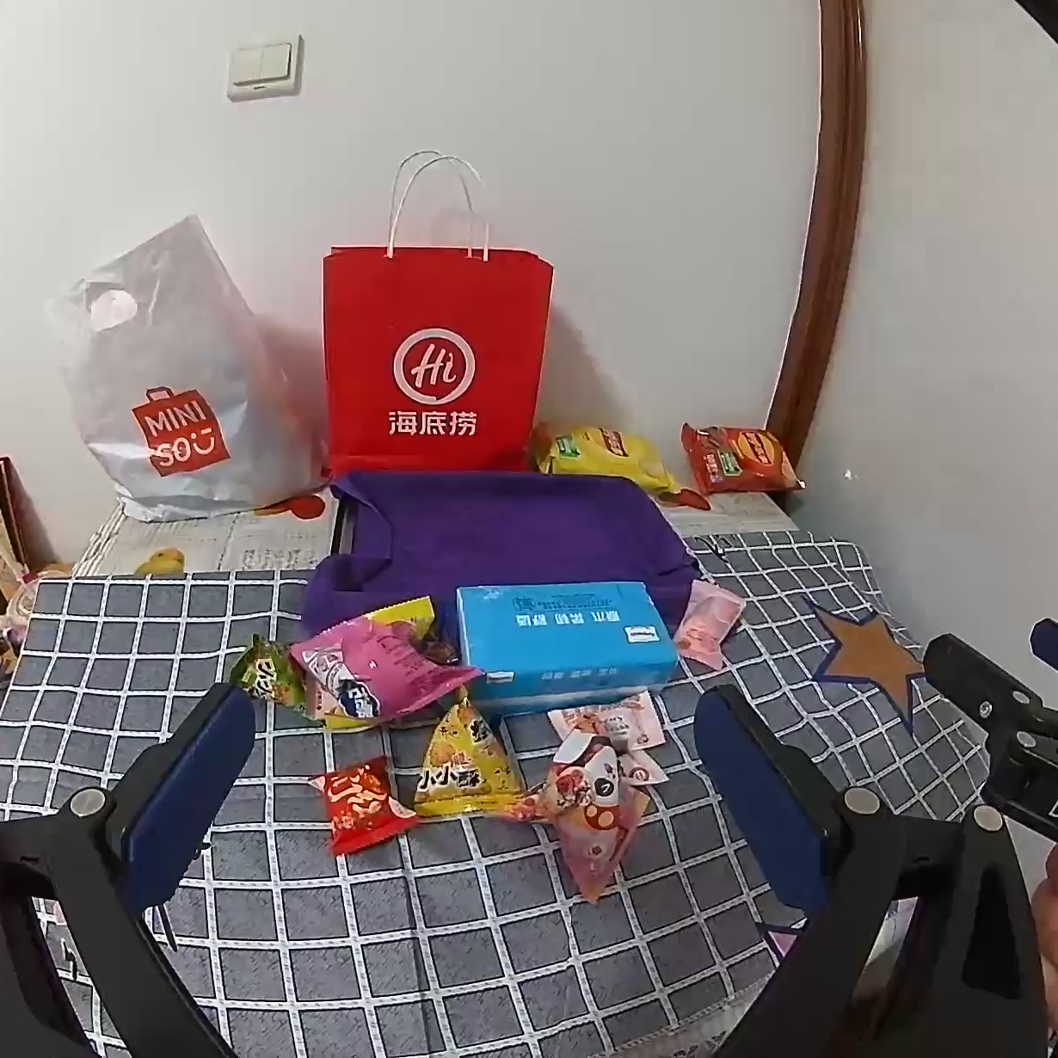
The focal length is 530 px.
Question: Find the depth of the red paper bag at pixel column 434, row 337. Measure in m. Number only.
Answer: 0.511

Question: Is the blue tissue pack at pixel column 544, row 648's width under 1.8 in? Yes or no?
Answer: no

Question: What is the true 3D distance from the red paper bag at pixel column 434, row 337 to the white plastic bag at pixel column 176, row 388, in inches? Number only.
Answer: 10.4

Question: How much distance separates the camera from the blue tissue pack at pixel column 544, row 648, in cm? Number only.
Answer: 35.9

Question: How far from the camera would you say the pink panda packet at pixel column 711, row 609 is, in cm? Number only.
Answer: 43.6

